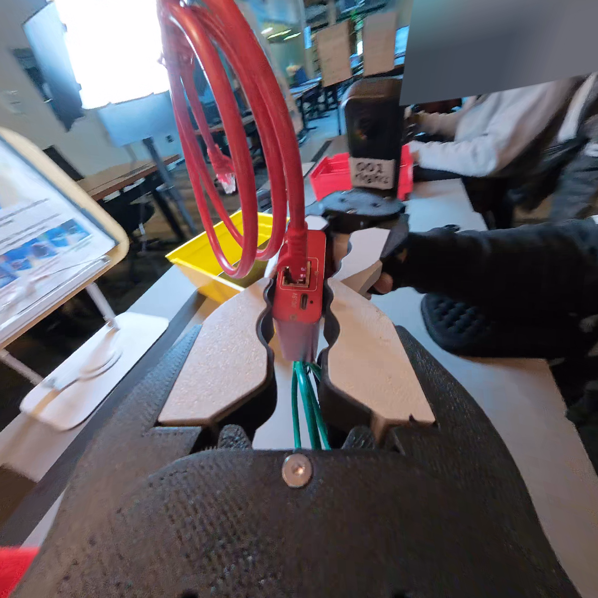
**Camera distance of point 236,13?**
about 0.069 m

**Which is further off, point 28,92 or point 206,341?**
point 28,92

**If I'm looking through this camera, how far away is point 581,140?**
about 0.657 m

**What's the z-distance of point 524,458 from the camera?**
about 0.247 m

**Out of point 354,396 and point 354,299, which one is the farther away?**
point 354,299

